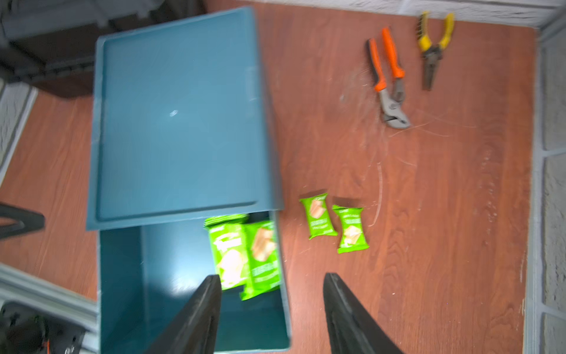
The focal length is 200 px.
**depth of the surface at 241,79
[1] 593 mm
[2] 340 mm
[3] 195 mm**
[3]

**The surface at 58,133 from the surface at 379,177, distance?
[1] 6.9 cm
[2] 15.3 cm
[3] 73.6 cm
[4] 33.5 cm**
[3]

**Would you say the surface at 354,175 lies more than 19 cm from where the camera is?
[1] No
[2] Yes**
[2]

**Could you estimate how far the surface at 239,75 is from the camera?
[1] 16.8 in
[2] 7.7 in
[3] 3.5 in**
[2]

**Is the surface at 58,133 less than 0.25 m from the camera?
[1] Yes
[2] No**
[2]

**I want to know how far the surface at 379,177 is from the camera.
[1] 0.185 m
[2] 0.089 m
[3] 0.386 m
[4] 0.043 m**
[3]

